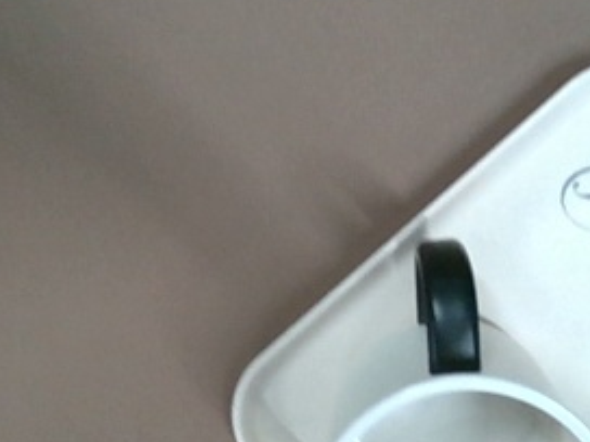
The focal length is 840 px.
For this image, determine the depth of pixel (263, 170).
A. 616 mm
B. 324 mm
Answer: B
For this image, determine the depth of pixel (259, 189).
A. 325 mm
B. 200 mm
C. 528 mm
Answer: A
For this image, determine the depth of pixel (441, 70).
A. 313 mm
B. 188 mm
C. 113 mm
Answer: A
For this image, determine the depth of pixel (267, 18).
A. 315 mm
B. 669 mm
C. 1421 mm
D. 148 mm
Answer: A
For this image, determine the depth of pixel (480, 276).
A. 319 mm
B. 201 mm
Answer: A
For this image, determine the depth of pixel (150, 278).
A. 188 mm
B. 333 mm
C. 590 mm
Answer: B
